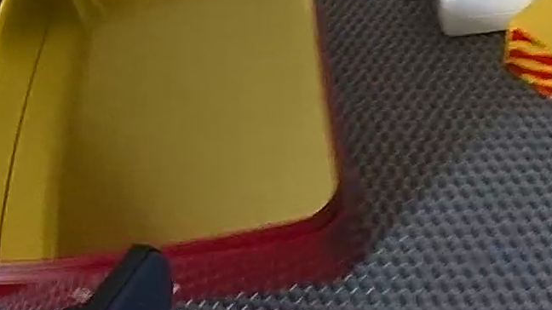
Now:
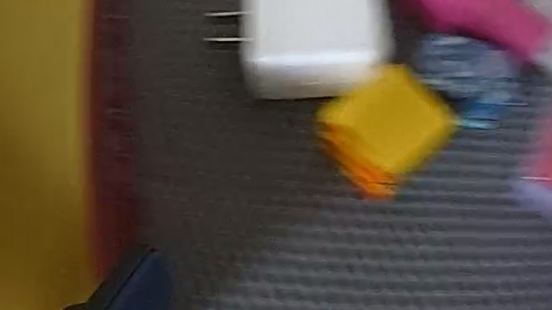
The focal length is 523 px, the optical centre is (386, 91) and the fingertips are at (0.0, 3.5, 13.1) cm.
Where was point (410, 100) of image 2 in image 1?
out of view
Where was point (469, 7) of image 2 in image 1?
out of view
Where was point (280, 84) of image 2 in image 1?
[463, 17]
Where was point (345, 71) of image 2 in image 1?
out of view
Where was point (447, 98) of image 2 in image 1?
out of view
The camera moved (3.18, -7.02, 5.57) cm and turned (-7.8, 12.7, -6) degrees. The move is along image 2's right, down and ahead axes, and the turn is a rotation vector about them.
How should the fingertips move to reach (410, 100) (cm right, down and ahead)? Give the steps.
In image 1: out of view, so can't triangulate
Depth by eye ≈ 19.5 cm
Right of the camera = (x - centre x) × depth / focal length = (410 - 386) × 19.5 / 523 = 0.9 cm
Down from the camera = (y - centre y) × depth / focal length = (100 - 91) × 19.5 / 523 = 0.3 cm
From the fingertips = (right, down, depth) - fingertips = (0.9, 0.3, 19.5) - (0.0, 3.5, 13.1) = (0.9, -3.2, 6.4) cm
Between the fingers? no
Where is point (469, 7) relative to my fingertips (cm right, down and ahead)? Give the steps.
In image 1: out of view, so can't triangulate
Depth by eye ≈ 22.3 cm
Right of the camera = (x - centre x) × depth / focal length = (469 - 386) × 22.3 / 523 = 3.5 cm
Down from the camera = (y - centre y) × depth / focal length = (7 - 91) × 22.3 / 523 = -3.6 cm
From the fingertips = (right, down, depth) - fingertips = (3.5, -3.6, 22.3) - (0.0, 3.5, 13.1) = (3.5, -7.1, 9.2) cm
Between the fingers? no
